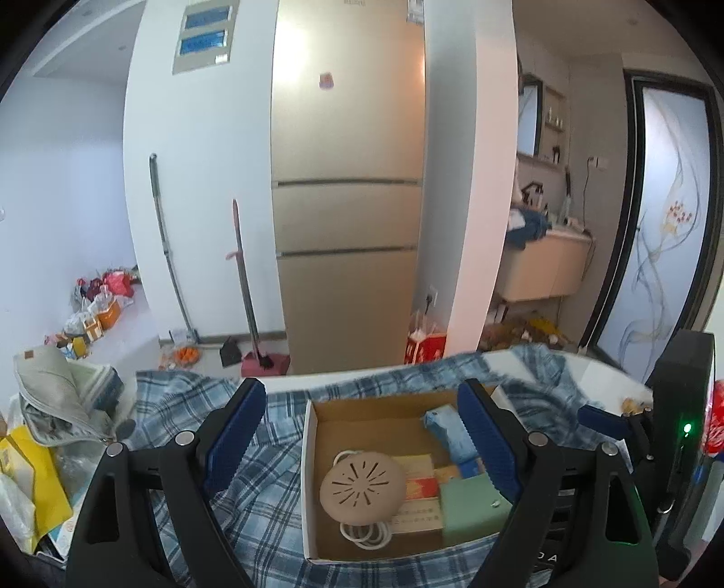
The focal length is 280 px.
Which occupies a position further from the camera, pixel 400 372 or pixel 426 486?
pixel 400 372

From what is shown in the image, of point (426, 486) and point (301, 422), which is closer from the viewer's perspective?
point (426, 486)

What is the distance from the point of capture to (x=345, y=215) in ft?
2.975

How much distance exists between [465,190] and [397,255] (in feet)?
1.449

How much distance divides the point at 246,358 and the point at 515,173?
5.645 feet

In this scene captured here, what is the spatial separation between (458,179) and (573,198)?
1.194 m

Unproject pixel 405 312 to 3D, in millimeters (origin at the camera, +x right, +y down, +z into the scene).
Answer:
(178, 29, 1139)

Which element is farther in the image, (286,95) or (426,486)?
(286,95)

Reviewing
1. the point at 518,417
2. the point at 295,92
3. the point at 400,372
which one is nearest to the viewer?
the point at 518,417

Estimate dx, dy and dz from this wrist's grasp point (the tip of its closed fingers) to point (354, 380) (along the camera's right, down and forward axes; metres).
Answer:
(-0.010, 0.074, 0.265)

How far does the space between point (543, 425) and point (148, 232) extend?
5.825ft

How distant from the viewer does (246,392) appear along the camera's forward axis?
0.094 metres

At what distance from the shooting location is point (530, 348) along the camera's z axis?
1.433 ft

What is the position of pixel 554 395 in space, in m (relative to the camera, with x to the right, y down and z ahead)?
(0.256, 0.120, 0.292)

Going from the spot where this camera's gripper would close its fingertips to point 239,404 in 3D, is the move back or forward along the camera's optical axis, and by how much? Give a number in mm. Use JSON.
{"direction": "back", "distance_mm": 43}

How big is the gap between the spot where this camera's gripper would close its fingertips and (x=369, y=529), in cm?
17.0

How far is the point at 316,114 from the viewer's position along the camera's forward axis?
2.360 ft

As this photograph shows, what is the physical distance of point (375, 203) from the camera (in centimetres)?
90.5

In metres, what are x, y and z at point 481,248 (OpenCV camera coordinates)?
(0.544, -0.257, 1.171)

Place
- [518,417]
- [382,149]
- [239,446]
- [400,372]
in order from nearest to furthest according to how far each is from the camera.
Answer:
1. [239,446]
2. [518,417]
3. [400,372]
4. [382,149]

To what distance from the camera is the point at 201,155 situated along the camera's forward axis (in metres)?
1.074

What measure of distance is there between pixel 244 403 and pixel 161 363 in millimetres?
1774

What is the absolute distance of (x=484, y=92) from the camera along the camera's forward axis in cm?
81.4

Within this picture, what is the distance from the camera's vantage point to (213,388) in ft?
1.079

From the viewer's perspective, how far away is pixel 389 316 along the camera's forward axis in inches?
44.68

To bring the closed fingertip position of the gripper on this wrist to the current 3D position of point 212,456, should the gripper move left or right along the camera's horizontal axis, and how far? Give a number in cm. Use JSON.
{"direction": "left", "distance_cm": 4.3}

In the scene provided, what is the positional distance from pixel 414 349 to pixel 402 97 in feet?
3.591
